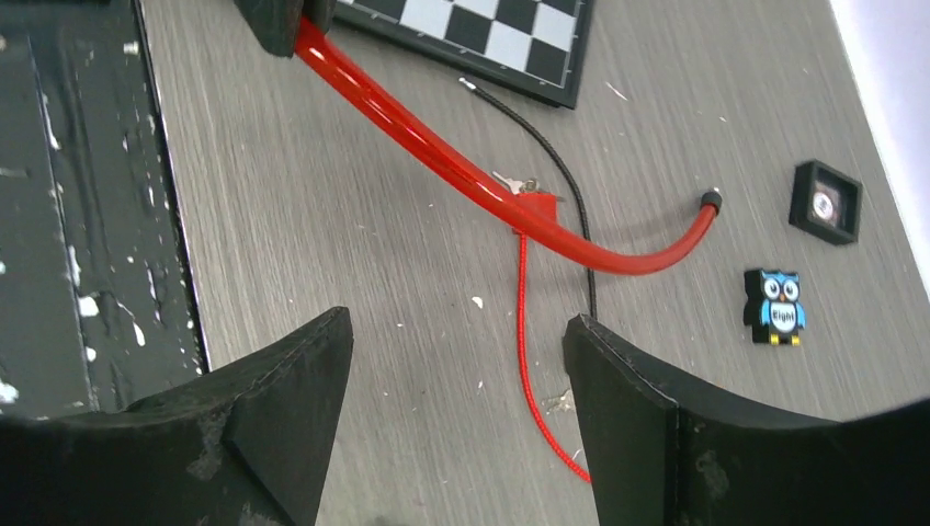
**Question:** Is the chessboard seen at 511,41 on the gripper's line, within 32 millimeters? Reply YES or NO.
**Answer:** NO

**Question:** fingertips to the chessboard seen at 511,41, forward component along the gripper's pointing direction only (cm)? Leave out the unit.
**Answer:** 31.0

